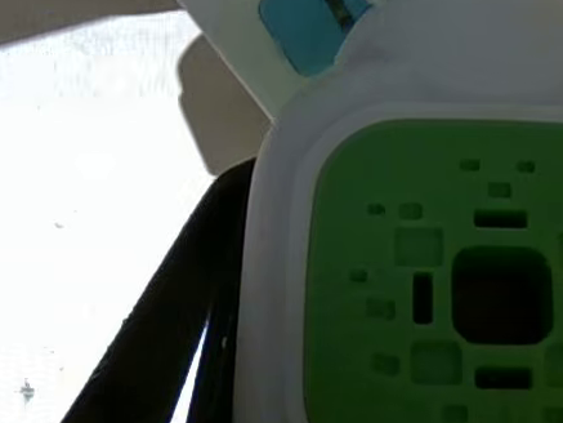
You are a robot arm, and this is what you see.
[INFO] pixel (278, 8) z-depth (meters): 0.14
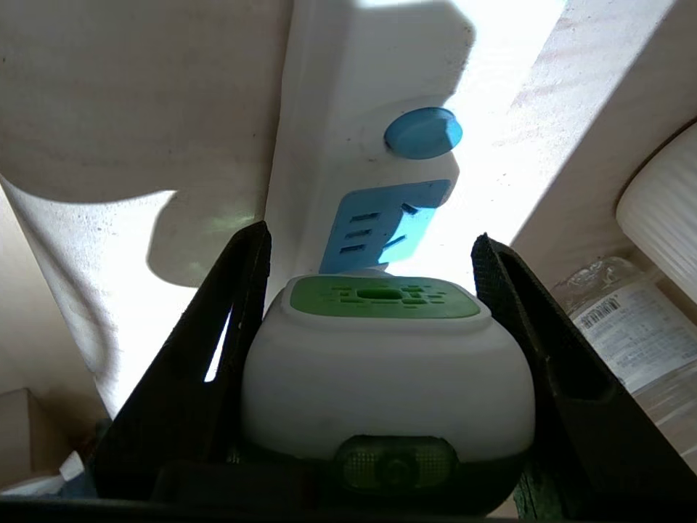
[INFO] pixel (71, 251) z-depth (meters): 0.14
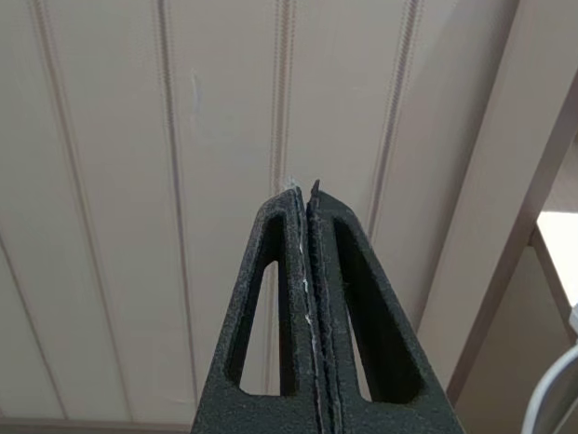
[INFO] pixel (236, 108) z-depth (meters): 0.62
